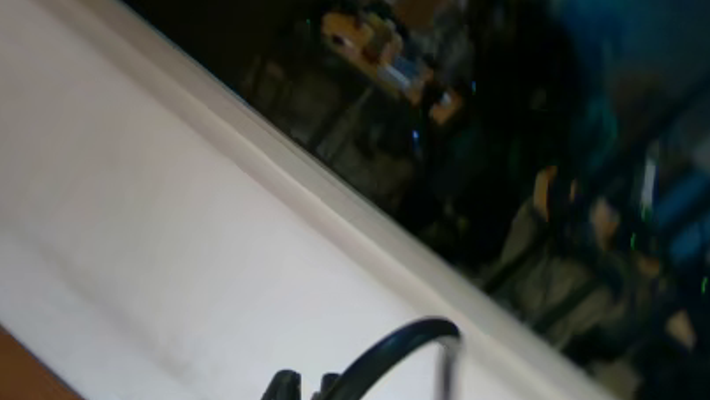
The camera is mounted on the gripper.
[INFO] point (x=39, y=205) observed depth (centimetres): 56.2
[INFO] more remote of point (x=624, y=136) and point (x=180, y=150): point (x=624, y=136)
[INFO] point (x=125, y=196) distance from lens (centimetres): 53.5
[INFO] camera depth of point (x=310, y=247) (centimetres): 50.3
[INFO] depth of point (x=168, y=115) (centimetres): 50.1
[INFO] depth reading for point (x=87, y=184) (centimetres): 54.1
